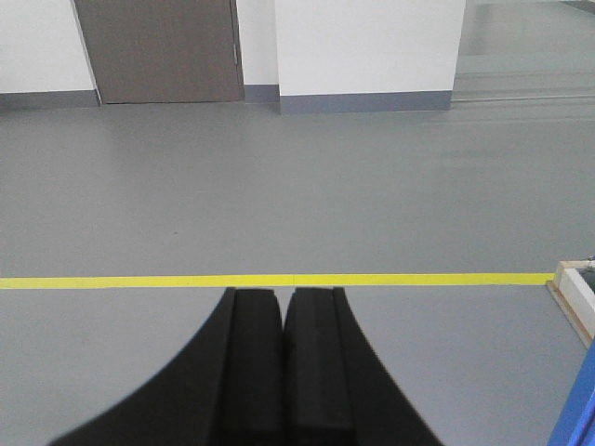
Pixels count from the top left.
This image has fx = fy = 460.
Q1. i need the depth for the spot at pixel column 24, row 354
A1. about 4.1 ft

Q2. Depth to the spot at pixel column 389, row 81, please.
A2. about 8.3 ft

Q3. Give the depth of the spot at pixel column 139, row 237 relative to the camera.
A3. about 5.6 ft

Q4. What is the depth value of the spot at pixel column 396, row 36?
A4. about 7.9 ft

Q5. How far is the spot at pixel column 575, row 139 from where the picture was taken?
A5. about 7.1 ft

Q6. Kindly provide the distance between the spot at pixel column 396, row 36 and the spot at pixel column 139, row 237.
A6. about 5.4 ft

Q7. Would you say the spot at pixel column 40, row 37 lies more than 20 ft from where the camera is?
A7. no

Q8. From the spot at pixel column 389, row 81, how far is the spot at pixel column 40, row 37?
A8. about 6.7 ft

